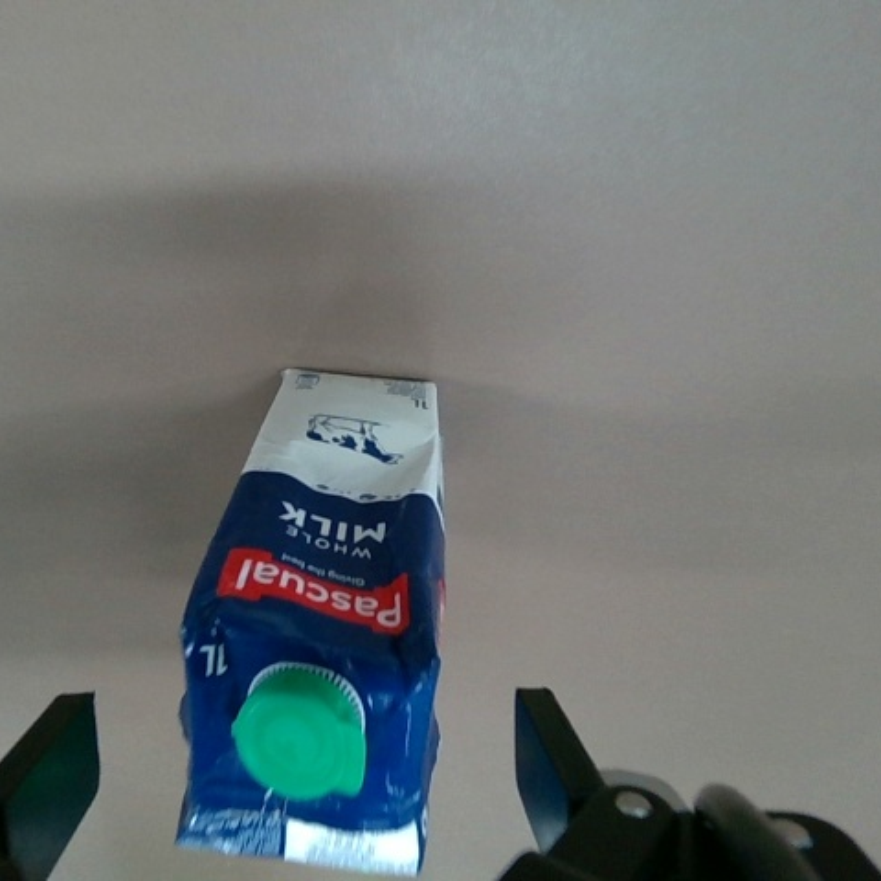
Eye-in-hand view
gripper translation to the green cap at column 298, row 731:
Left: 2 mm, down: 12 mm, forward: 8 mm.
